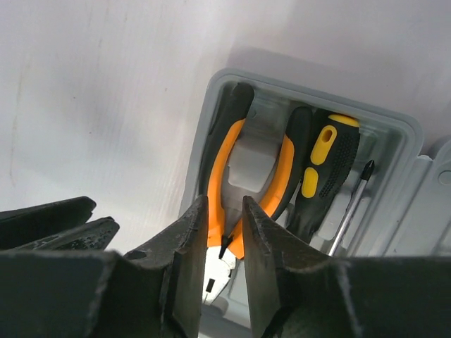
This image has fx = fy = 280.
Panning a tight window horizontally from the orange-handled pliers at (223,136) toward the screwdriver at (329,162): is that a pan to the right or left?

right

Which way, leftward or rightward in the camera's view, must the screwdriver at (329,162) be slid to knock into the orange-handled pliers at (223,136)?

leftward

